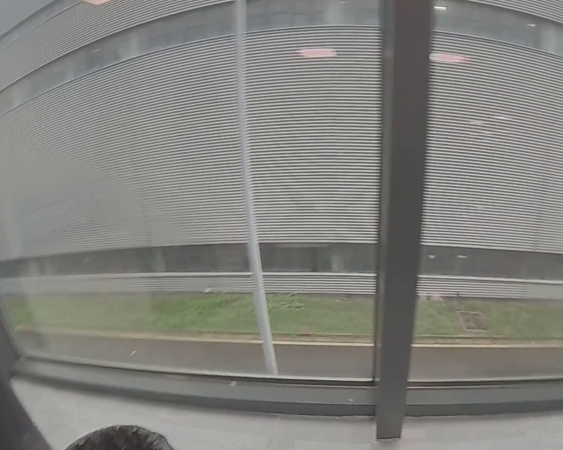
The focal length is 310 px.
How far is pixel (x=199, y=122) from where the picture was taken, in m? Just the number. 0.739
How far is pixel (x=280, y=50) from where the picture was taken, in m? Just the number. 0.662
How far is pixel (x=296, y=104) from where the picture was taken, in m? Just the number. 0.677
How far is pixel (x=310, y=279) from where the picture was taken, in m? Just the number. 0.753
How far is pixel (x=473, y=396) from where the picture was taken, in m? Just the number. 0.644
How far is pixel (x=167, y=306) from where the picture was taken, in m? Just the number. 0.879
